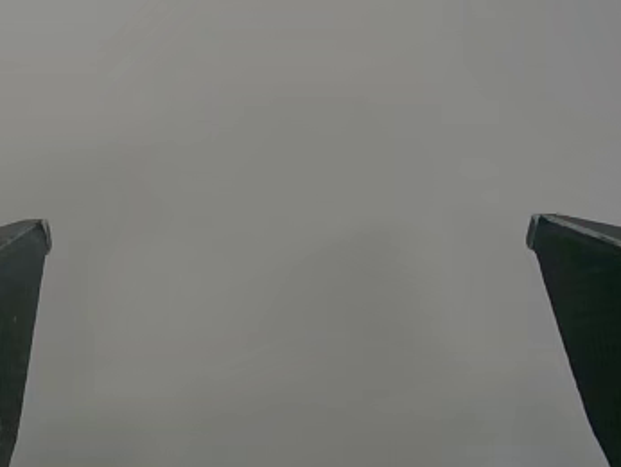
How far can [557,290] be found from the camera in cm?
10.1

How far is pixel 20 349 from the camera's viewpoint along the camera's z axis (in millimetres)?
85

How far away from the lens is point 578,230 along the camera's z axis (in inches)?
3.68

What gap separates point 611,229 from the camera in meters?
0.09
